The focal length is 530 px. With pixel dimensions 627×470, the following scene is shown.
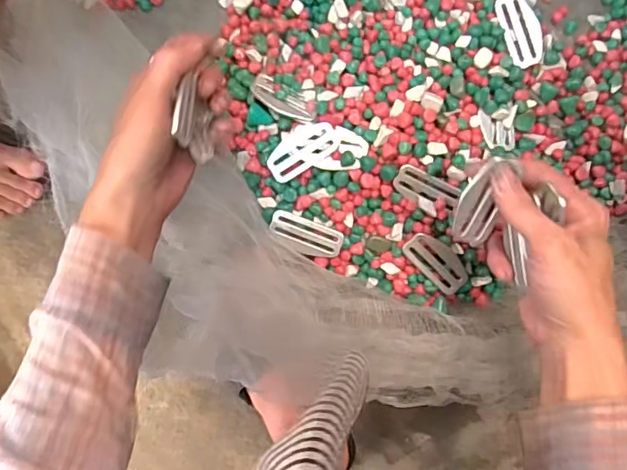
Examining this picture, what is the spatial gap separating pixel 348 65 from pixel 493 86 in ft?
0.385

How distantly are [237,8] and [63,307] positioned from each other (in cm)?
28.0

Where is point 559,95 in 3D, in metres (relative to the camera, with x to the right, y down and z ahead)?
(0.202, -0.114, 0.433)

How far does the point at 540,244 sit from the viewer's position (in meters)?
0.294

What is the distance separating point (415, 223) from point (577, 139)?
6.01 inches

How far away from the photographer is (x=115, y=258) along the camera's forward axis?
0.316 meters

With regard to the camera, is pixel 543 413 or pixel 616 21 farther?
pixel 616 21

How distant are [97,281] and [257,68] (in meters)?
0.228

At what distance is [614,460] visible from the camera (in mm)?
274

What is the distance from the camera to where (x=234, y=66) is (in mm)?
447

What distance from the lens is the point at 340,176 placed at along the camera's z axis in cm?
41.4

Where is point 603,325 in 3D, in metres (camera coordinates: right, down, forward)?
(0.159, 0.049, 0.290)

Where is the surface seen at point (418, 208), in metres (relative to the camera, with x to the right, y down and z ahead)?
(0.084, -0.021, 0.423)

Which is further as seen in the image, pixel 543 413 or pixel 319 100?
pixel 319 100

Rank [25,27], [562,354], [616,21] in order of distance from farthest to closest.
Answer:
[616,21]
[25,27]
[562,354]

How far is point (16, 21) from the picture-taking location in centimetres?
38.7

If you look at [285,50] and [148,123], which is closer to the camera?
[148,123]

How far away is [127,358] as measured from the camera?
1.031 feet

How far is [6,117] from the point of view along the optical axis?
0.416 m

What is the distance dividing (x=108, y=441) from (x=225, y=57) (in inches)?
12.09

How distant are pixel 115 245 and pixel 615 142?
0.390 metres

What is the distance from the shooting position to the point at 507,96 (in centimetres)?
42.1

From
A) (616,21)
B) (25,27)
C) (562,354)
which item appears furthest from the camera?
(616,21)
